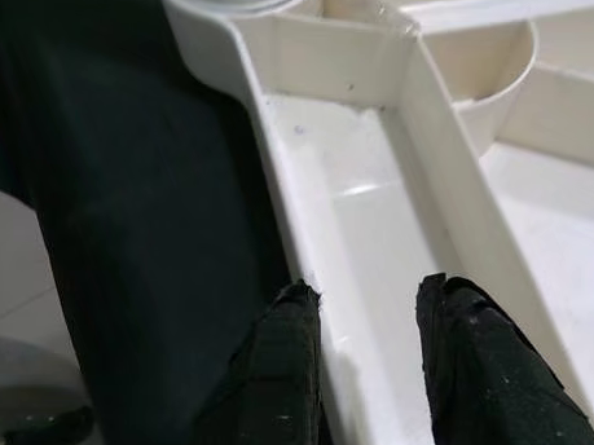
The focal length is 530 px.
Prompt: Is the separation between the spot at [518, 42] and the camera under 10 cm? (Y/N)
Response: N

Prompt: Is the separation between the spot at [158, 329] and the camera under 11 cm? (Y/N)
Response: N

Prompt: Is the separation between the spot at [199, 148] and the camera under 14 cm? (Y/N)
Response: N

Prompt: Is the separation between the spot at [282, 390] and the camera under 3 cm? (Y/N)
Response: N

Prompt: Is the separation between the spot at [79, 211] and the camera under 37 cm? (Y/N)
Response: Y

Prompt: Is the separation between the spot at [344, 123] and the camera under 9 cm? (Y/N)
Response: N

